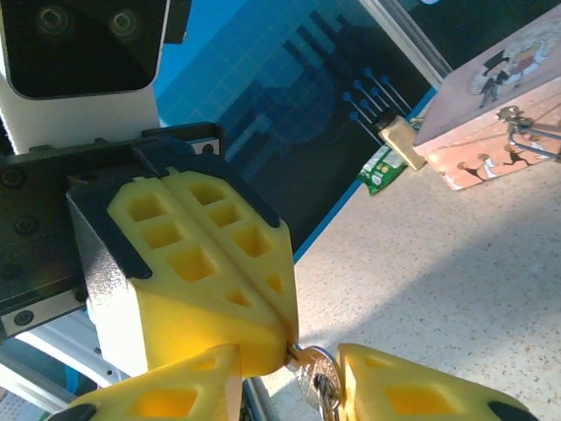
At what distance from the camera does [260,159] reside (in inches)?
31.68

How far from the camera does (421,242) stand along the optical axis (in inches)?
19.18

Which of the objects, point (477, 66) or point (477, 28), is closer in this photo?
point (477, 66)

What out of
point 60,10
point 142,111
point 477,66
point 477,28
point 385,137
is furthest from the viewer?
point 477,28

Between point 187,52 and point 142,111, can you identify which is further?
point 187,52

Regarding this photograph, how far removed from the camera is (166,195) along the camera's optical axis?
0.111 meters

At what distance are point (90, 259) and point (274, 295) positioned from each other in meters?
0.051

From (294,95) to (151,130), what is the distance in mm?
700

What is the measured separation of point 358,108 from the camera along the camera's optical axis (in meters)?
0.848

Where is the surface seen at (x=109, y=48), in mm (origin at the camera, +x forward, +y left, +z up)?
(108, 48, 45)

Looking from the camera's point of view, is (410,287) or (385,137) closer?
(410,287)

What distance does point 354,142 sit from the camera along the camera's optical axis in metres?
0.853

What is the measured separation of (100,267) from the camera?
3.88 inches

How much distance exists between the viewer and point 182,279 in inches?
3.58

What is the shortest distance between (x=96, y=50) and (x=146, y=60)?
0.59 inches

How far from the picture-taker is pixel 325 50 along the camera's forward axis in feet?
2.685

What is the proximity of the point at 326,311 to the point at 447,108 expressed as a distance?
0.318 m

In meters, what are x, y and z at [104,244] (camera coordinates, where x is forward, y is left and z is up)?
(0.092, 0.042, -0.008)

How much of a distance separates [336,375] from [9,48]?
0.358ft

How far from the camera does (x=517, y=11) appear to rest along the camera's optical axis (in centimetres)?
64.9

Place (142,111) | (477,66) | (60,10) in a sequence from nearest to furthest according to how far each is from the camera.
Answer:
(60,10)
(142,111)
(477,66)

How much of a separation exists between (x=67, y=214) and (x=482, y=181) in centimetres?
47.6

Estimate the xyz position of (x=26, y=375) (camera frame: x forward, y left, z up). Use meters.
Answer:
(0.648, 0.437, -0.283)
